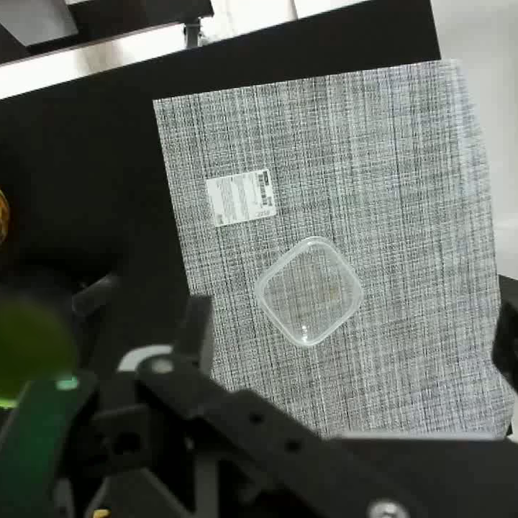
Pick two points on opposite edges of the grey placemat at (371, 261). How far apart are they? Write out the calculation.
True span ≈ 33.6 cm
Edge pixels: (189, 287), (493, 245)
Span in pixels = √((493 − 189)² + (287 − 245)²) = 307 px
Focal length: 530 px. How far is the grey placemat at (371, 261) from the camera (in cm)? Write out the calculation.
Depth = focal length × true span ÷ span in pixels = 530 × 33.6 ÷ 307 = 58.0 cm
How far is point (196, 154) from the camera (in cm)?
48.8
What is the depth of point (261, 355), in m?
0.544
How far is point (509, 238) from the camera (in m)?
0.679
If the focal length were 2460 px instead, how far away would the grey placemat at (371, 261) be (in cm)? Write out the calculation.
Depth = focal length × true span ÷ span in pixels = 2460 × 33.6 ÷ 307 = 269.2 cm
